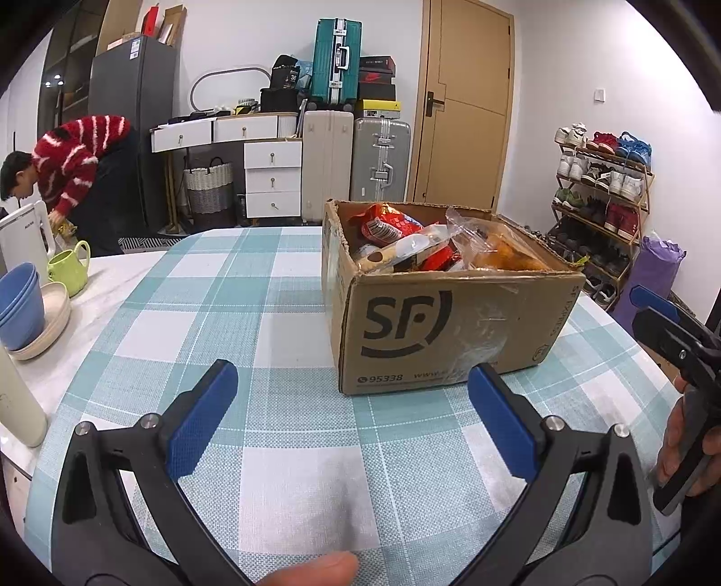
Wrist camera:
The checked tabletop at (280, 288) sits 11.5 inches from the camera.
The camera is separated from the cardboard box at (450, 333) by 6.3 inches.
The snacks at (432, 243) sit 6.9 inches from the camera.
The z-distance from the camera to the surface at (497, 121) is 76.4 inches.
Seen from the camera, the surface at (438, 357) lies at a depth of 6.7 inches.
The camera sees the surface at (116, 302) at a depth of 9.1 inches.
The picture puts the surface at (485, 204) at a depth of 91.6 inches.
